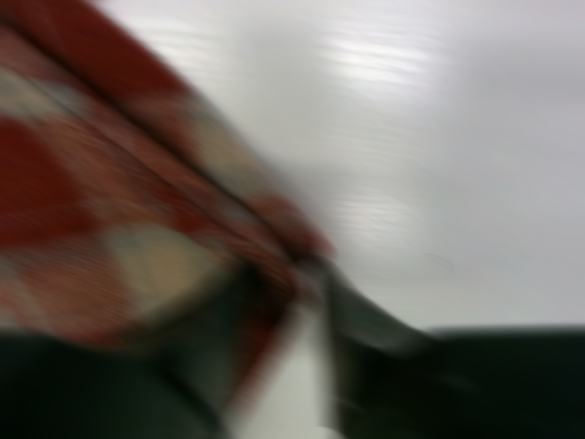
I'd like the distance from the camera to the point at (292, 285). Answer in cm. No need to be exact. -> roughly 15 cm
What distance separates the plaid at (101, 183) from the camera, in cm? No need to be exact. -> roughly 14 cm
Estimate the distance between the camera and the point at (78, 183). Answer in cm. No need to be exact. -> roughly 14 cm
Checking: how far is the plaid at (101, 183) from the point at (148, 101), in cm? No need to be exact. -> roughly 4 cm
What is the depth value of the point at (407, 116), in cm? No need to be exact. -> roughly 14 cm
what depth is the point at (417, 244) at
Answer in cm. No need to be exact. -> roughly 16 cm
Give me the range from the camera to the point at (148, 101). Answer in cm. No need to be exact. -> roughly 13 cm
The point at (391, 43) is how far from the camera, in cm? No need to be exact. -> roughly 13 cm
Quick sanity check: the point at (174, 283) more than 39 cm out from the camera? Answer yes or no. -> no
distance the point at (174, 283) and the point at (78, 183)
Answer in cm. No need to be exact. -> roughly 6 cm
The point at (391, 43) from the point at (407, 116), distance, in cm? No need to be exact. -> roughly 3 cm
